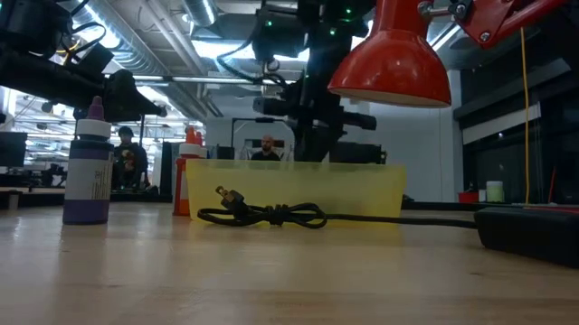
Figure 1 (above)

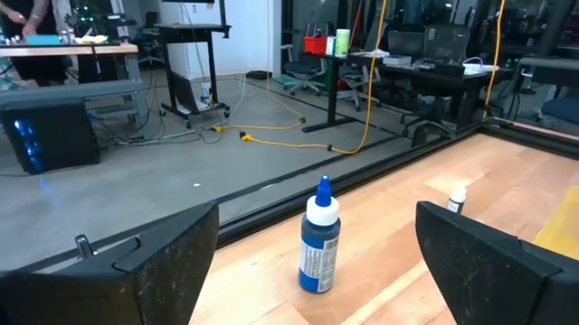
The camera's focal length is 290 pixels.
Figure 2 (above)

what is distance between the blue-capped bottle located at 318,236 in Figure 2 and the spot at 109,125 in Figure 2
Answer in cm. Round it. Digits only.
324
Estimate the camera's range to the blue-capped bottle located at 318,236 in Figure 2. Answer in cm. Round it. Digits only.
25
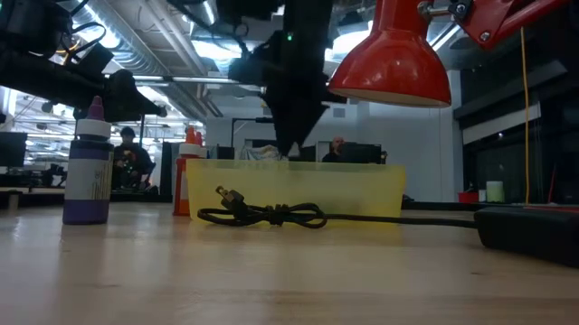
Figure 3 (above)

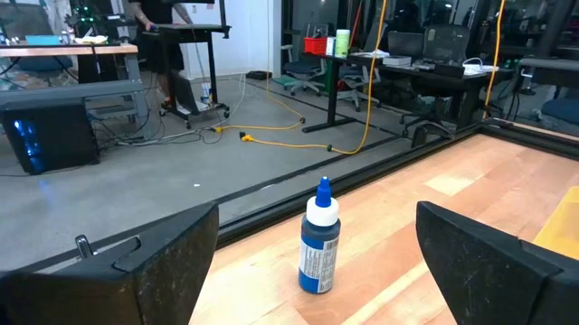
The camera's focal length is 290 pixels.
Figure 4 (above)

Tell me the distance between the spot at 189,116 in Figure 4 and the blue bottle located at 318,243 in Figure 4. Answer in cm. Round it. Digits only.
308
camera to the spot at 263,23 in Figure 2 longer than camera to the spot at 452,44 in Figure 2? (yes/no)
Yes
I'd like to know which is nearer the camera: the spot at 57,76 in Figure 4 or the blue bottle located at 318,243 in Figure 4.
blue bottle located at 318,243 in Figure 4
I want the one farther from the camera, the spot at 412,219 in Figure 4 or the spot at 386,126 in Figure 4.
spot at 386,126 in Figure 4
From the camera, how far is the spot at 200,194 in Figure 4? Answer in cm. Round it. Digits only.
189
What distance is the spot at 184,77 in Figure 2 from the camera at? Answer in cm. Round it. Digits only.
272
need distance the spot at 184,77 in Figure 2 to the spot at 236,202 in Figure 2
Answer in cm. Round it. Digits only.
154
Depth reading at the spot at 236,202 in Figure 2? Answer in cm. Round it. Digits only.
182
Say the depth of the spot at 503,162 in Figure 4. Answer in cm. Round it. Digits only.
56
